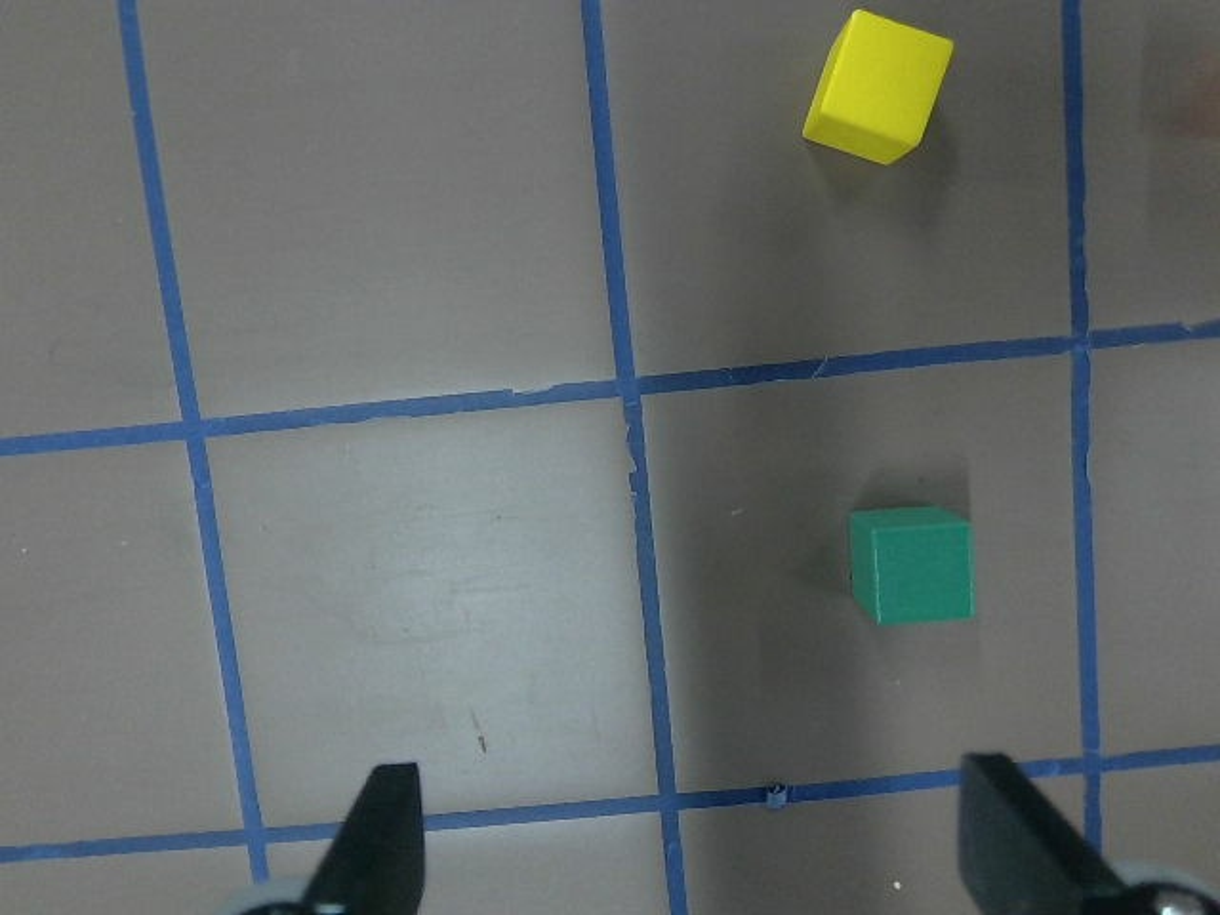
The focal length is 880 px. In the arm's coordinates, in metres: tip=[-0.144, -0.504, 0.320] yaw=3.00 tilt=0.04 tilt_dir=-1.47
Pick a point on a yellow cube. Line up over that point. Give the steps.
Yellow cube: at (883, 75)
Going straight down, the gripper lands at: (647, 518)
Gap right in the picture ≈ 0.111 m
Gap up in the picture ≈ 0.213 m
Picture right, in the arm's axes = (cos(yaw), sin(yaw)) = (cos(3.00), sin(3.00)) = (-0.990, 0.141)
Picture up, in the arm's axes = (-sin(yaw), cos(yaw)) = (-0.141, -0.990)
Move = gap right * picture right + gap up * picture up = 0.111 * (-0.990, 0.141) + 0.213 * (-0.141, -0.990) = (-0.140, -0.195) m
Goal = tip + move = (-0.144, -0.504) + (-0.140, -0.195) = (-0.284, -0.699) m
Distance to move = sqrt((-0.140)^2 + (-0.195)^2) = 0.240 m
Already lined up (within 0.02 m)? 0.240 >= 0.02, so no
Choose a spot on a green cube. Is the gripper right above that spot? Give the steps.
Green cube: at (912, 553)
Going straight down, the gripper lands at: (647, 518)
Gap right in the picture ≈ 0.129 m
Gap up in the picture ≈ -0.013 m
Picture right, in the arm's axes = (cos(yaw), sin(yaw)) = (cos(3.00), sin(3.00)) = (-0.990, 0.141)
Picture up, in the arm's axes = (-sin(yaw), cos(yaw)) = (-0.141, -0.990)
Move = gap right * picture right + gap up * picture up = 0.129 * (-0.990, 0.141) + (-0.013) * (-0.141, -0.990) = (-0.126, 0.031) m
Goal = tip + move = (-0.144, -0.504) + (-0.126, 0.031) = (-0.270, -0.473) m
Distance to move = sqrt((-0.126)^2 + 0.031^2) = 0.130 m
Lined up (within 0.02 m)? 0.130 >= 0.02, so no
